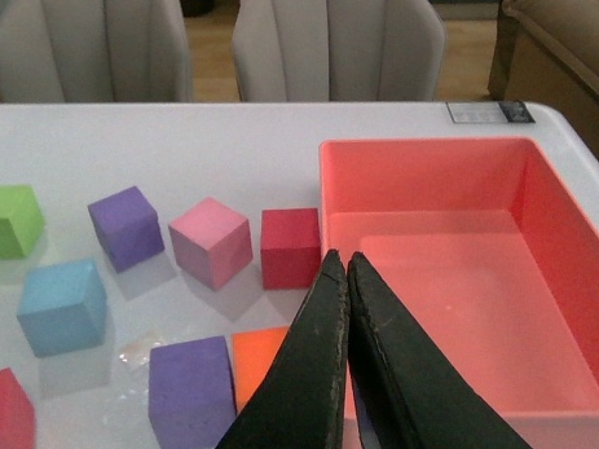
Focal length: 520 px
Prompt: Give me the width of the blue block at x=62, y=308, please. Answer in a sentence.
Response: It measures about 8.4 centimetres.

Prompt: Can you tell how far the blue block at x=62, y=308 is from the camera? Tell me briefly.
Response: Depth: 45.7 centimetres.

